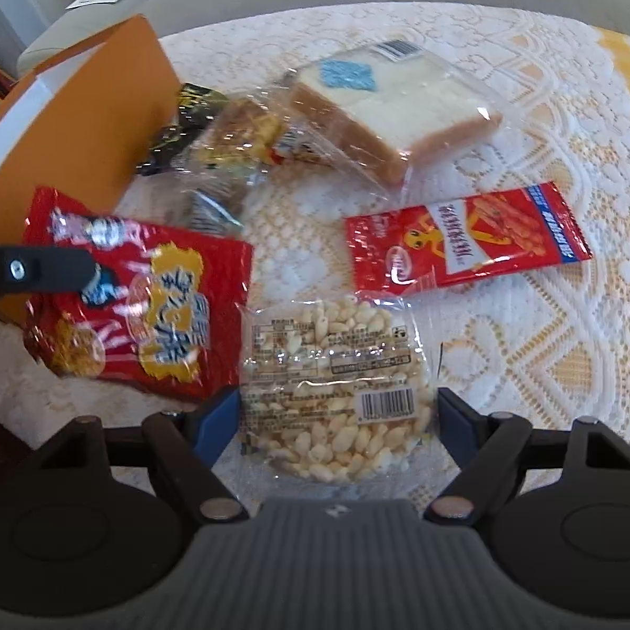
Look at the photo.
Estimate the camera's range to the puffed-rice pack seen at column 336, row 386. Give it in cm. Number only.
12.7

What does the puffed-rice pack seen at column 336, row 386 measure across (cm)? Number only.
6.4

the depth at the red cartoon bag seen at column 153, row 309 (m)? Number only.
0.166

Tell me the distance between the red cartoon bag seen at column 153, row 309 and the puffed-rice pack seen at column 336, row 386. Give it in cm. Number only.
9.6

